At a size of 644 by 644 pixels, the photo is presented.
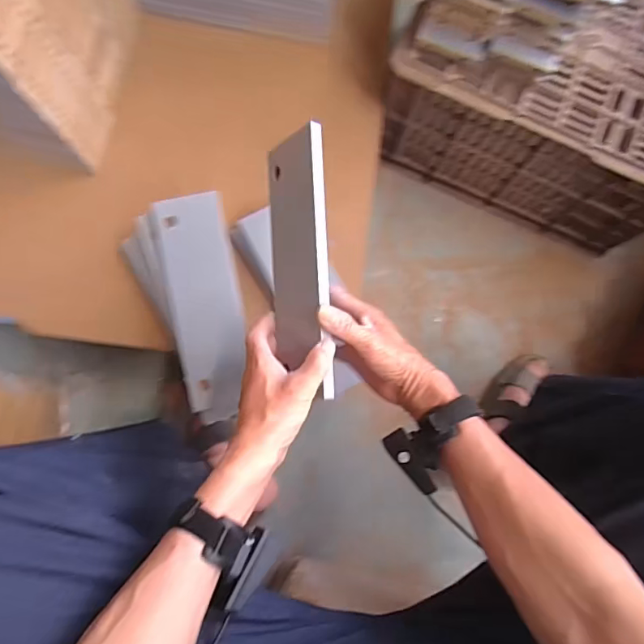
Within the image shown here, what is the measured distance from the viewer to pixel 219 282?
63.3cm

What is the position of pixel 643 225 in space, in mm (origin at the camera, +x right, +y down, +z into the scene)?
(487, -144, 727)

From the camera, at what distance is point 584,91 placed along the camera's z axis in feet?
2.095

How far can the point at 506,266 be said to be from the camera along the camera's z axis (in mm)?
847

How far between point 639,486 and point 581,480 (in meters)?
0.062

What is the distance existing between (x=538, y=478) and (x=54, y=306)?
2.227 ft

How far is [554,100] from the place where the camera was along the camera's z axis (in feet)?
2.073

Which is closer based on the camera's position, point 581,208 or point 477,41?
point 477,41

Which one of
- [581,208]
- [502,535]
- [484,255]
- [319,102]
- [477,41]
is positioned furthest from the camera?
[484,255]

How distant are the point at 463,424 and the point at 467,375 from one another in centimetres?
39.6

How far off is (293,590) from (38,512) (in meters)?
0.347

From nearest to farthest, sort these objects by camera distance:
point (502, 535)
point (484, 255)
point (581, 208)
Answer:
point (502, 535)
point (581, 208)
point (484, 255)

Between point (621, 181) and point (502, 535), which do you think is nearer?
point (502, 535)

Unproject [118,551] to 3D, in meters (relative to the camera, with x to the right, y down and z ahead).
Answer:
(-0.163, 0.185, 0.394)

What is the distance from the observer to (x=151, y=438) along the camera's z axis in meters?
0.590

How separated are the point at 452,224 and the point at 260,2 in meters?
0.430

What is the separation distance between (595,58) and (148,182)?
0.633 m

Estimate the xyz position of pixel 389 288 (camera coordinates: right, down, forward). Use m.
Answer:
(0.117, -0.055, 0.834)

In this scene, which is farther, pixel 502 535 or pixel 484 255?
pixel 484 255

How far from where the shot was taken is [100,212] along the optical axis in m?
0.730

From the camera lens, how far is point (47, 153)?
27.71 inches

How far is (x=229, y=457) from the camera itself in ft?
1.355

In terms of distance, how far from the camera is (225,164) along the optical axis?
2.458 ft
